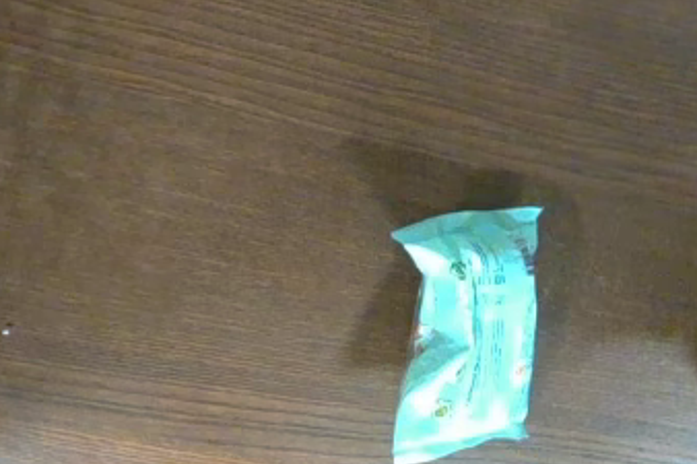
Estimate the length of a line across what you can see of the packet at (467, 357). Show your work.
True size ≈ 11.2 cm
Endpoints: (466, 213), (469, 447)
Size in pixels = √((469 − 466)² + (447 − 213)²) = 234 px
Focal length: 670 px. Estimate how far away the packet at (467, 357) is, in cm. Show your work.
Depth = focal length × true size ÷ size in pixels = 670 × 11.2 ÷ 234 = 32.1 cm
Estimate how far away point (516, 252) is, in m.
0.305
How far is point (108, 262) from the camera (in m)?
0.339
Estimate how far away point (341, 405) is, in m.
0.357
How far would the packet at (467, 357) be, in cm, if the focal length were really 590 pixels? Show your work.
Depth = focal length × true size ÷ size in pixels = 590 × 11.2 ÷ 234 = 28.2 cm
